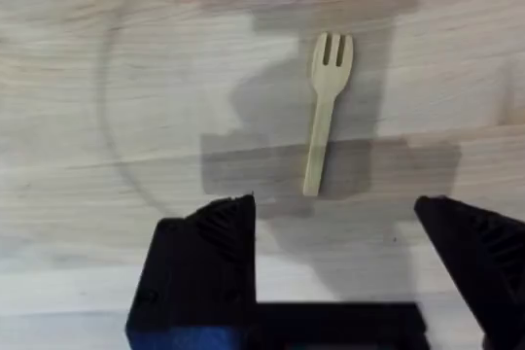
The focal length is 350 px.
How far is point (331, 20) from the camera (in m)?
0.23
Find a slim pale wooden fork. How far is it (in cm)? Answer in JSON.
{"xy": [332, 57], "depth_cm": 23.4}
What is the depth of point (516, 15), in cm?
21.9
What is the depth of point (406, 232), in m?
0.28
